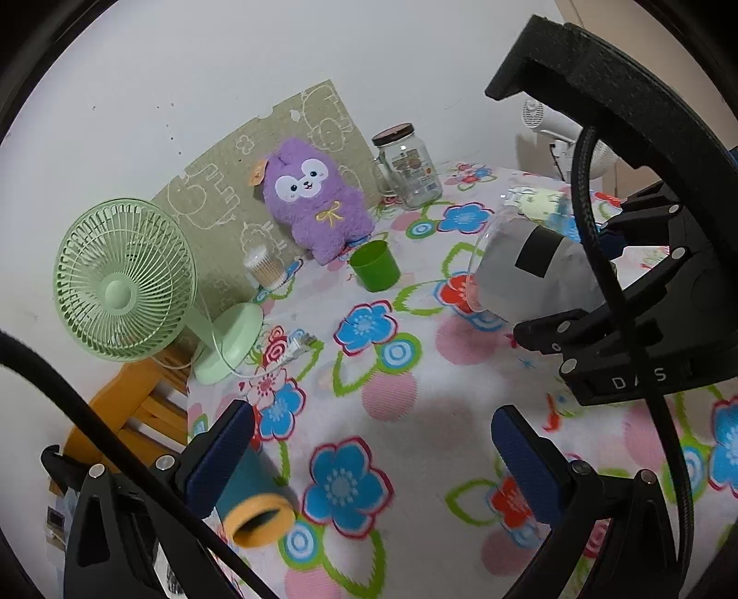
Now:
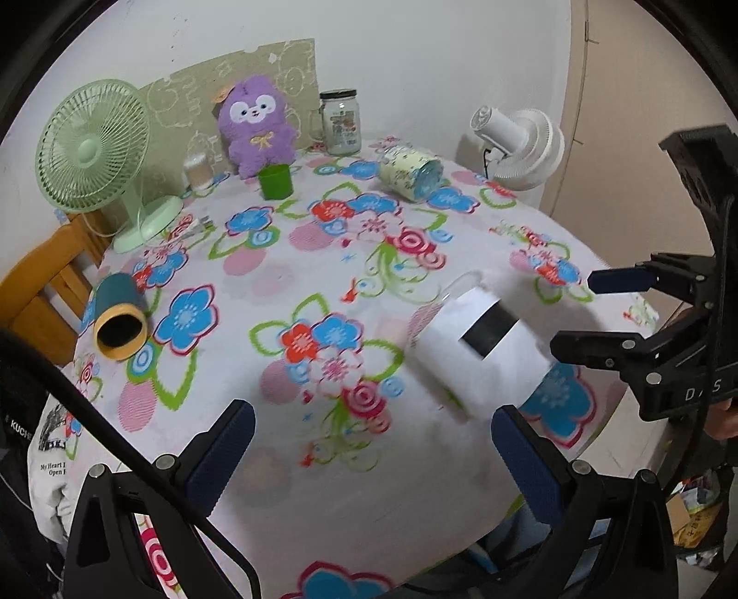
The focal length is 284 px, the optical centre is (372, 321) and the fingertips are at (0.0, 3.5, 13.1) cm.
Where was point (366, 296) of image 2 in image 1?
[571, 416]
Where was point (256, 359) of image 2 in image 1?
[467, 533]
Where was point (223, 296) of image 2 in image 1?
[384, 453]
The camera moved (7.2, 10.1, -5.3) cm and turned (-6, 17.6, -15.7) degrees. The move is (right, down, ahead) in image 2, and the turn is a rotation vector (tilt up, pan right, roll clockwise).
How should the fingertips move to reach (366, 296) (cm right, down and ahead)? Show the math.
Same point in image 1: (571, 416)
Lens distortion: too large to triangulate
Estimated depth ≈ 25.4 cm
Right of the camera = (x - centre x) · depth / focal length = (366 - 372) · 25.4 / 284 = -0.5 cm
Down from the camera = (y - centre y) · depth / focal length = (296 - 321) · 25.4 / 284 = -2.2 cm
From the fingertips = (right, down, depth) - fingertips = (-0.5, -2.2, 25.4) - (0.0, 3.5, 13.1) = (-0.5, -5.7, 12.3) cm
Would closing now pinch that exact spot? no
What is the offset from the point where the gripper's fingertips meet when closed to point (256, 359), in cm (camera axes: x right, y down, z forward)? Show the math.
Same point in image 1: (467, 533)
Lens distortion: too large to triangulate
Estimated depth ≈ 21.8 cm
Right of the camera ≈ -9.5 cm
Down from the camera ≈ 3.1 cm
From the fingertips = (right, down, depth) - fingertips = (-9.5, 3.1, 21.8) - (0.0, 3.5, 13.1) = (-9.5, -0.4, 8.7) cm
Would closing now pinch that exact spot? no
